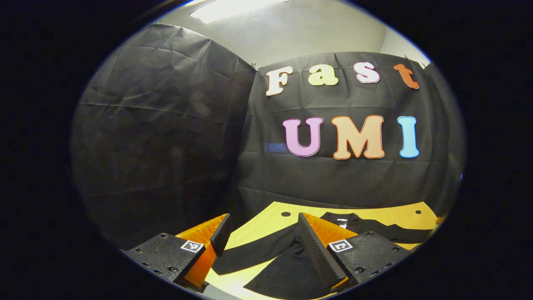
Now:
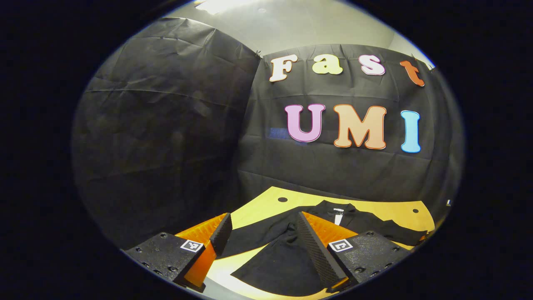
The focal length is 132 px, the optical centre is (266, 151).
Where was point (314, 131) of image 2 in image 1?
[313, 145]
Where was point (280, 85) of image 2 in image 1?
[277, 99]
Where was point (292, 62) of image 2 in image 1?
[288, 74]
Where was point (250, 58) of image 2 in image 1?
[246, 71]
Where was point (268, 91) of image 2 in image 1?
[265, 106]
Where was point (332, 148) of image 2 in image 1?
[332, 161]
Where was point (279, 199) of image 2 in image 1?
[282, 214]
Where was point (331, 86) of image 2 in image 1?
[328, 98]
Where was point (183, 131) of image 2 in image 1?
[182, 150]
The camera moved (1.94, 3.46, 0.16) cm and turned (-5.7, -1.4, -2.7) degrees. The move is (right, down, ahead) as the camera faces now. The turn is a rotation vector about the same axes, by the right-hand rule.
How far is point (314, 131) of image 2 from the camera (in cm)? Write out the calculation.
Same point in image 1: (313, 145)
Lens distortion: small
With the camera's turn undone = (313, 145) rotated by (5.7, 1.4, 2.7) degrees = (318, 134)
Parallax in x = 318 − 314 = 4 px, too small to triangulate
Depth by eye ≈ 84.5 cm
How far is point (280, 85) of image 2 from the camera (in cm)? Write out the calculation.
Same point in image 1: (277, 99)
Lens distortion: too large to triangulate
Depth by eye ≈ 96.5 cm
